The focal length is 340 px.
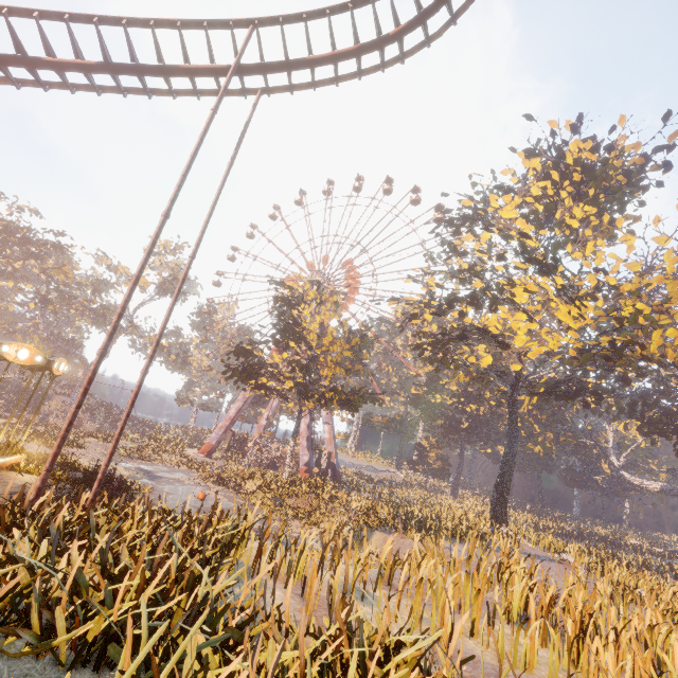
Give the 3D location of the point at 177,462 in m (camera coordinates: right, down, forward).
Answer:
(-16.07, 12.28, 33.72)

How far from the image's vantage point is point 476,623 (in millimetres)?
6797

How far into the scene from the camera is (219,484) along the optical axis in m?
27.8

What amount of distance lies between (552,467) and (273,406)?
59517 mm

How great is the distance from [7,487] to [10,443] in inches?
402

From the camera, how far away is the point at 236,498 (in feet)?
79.1

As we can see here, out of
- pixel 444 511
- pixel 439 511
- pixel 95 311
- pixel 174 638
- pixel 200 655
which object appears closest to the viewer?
pixel 174 638

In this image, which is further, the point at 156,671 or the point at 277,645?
the point at 277,645

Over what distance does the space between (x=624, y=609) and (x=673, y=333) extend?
52.3 ft

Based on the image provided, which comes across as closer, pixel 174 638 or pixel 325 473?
pixel 174 638

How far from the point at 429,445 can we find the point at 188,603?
52524 mm

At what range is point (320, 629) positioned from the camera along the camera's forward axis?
4410 mm

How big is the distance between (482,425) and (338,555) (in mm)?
47691

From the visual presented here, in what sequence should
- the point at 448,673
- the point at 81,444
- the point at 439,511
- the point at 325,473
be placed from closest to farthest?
the point at 448,673 < the point at 439,511 < the point at 81,444 < the point at 325,473

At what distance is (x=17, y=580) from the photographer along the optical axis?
3.75 m

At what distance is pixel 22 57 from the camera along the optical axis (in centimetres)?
1138

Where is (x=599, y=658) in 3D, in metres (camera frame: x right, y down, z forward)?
(4.26, 5.24, 5.56)

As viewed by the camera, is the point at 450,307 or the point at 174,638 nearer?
the point at 174,638

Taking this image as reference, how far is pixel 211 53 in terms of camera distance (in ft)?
39.5

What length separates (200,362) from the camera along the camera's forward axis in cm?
7625

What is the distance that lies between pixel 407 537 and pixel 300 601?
10714mm

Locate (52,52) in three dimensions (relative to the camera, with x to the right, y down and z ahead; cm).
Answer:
(-987, -987, 1168)

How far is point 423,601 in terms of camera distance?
799 centimetres
